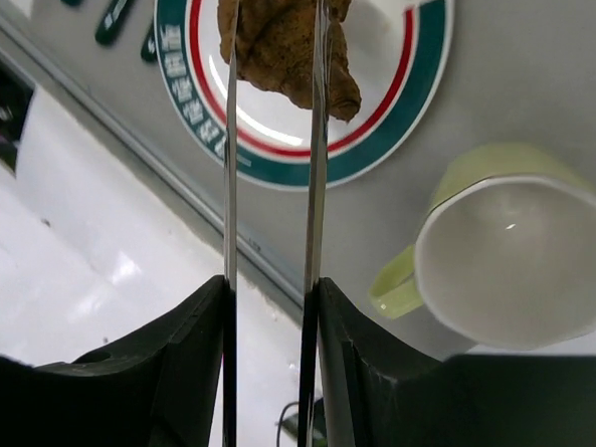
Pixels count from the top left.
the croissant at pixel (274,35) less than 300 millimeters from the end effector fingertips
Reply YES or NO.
YES
